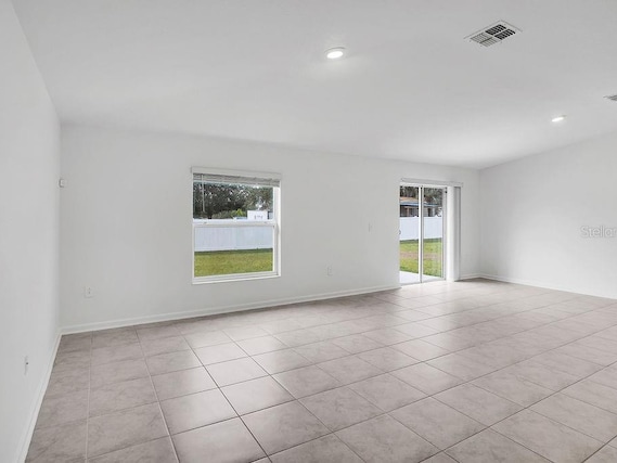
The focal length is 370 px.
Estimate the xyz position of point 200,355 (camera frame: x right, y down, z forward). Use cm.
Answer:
(-100, 113, 333)

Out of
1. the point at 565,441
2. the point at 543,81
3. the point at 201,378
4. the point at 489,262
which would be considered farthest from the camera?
the point at 489,262

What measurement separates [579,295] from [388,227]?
3.21m

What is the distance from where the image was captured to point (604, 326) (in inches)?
173

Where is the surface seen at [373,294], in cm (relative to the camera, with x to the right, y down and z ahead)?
(106, 103, 602)

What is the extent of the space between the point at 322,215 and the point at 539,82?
306cm

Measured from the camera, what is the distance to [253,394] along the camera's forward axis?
8.63 ft

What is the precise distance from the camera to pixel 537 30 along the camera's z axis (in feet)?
9.16

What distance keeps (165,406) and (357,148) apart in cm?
426

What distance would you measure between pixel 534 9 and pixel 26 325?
3810 mm

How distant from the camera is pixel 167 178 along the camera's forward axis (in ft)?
14.3

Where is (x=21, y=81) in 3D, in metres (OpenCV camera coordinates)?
(-1.63, -0.85, 2.03)

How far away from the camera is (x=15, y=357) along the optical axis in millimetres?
1835

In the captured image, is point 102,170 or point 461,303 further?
point 461,303

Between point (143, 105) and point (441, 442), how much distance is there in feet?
11.9

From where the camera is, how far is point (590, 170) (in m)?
6.01

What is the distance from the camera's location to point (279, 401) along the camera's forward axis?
252 centimetres

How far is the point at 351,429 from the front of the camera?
2204mm

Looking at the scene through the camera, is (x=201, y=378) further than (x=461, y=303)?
No

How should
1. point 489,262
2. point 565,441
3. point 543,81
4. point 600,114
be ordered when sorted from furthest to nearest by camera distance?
point 489,262 > point 600,114 > point 543,81 > point 565,441

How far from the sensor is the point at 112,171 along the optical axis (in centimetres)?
405

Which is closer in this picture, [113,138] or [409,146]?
[113,138]

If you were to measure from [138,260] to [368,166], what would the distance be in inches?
148
